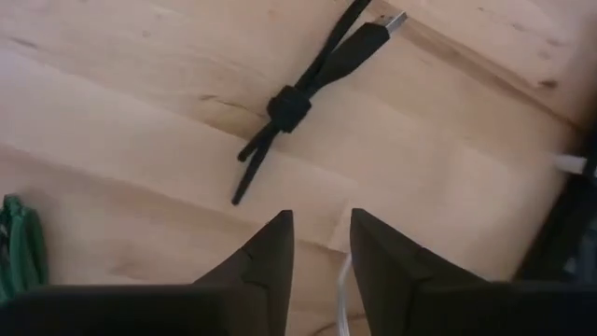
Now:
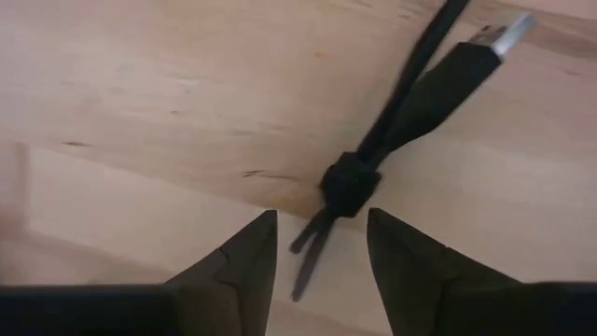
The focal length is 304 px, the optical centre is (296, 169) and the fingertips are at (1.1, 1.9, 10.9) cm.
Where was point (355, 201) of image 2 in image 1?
[294, 119]
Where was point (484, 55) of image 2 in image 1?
[382, 30]
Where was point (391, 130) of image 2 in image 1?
[319, 73]
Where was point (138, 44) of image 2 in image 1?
out of view
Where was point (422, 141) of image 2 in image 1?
[335, 87]
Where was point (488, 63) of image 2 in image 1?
[383, 36]
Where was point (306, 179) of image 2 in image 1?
[251, 108]
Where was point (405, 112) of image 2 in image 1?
[329, 61]
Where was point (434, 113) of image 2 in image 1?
[347, 64]
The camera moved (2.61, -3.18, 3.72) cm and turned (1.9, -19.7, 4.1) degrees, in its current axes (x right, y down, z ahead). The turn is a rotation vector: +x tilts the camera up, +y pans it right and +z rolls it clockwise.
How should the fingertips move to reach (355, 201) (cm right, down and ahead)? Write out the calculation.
Same point in image 1: (294, 119)
Lens distortion: small
Corrected for the turn = (294, 119) rotated by (-1.9, 19.7, -4.1) degrees = (399, 123)
Shift in y = 123 - 201 = -78 px
Pixels from centre = 123 - 169 = -46 px
Depth = (focal length * move down - pixels from centre * move ahead) / shift = (304 * (-3.18) - (-46) * 3.72) / (-78) = (-966.72 - (-171.12)) / (-78) = -795.6 / (-78) = 10.2 cm
Right of the camera = (x - centre x) * depth / focal length = (355 - 296) * 10.2 / 304 = 2.0 cm
Down from the camera = (y - centre y) * depth / focal length = (201 - 169) * 10.2 / 304 = 1.1 cm
Offset = (right, down, depth) - fingertips = (2.0, 1.1, 10.2) - (1.1, 1.9, 10.9) = (0.9, -0.8, -0.7) cm
Would the fingertips close on that exact spot? yes
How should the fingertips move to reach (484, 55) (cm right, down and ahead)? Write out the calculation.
Same point in image 1: (382, 30)
Lens distortion: small
Corrected for the turn = (382, 30) rotated by (-1.9, 19.7, -4.1) degrees = (497, 9)
Shift in y = 9 - 55 = -46 px
Pixels from centre = 9 - 169 = -160 px
Depth = (focal length * move down - pixels from centre * move ahead) / shift = (304 * (-3.18) - (-160) * 3.72) / (-46) = (-966.72 - (-595.2)) / (-46) = -371.52 / (-46) = 8.1 cm
Right of the camera = (x - centre x) * depth / focal length = (484 - 296) * 8.1 / 304 = 5.0 cm
Down from the camera = (y - centre y) * depth / focal length = (55 - 169) * 8.1 / 304 = -3.0 cm
Offset = (right, down, depth) - fingertips = (5.0, -3.0, 8.1) - (1.1, 1.9, 10.9) = (3.9, -4.9, -2.8) cm
Would the fingertips close on that exact spot? no
